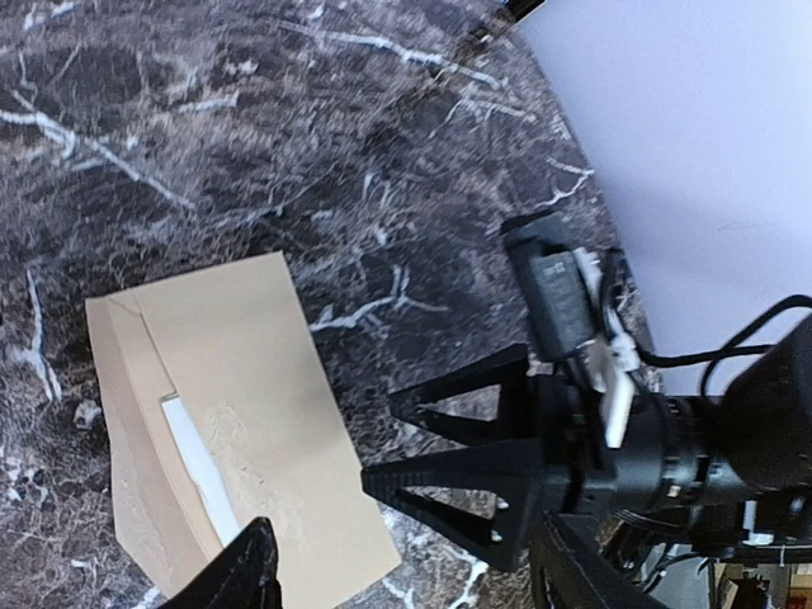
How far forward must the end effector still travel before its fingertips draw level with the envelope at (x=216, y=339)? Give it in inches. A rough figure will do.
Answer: 5 inches
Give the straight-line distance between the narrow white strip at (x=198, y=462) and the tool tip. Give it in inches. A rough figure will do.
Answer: 6 inches
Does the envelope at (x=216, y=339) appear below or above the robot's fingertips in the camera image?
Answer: above
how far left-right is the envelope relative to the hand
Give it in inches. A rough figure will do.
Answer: 4 inches to the left
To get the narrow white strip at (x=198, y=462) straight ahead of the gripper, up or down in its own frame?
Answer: down
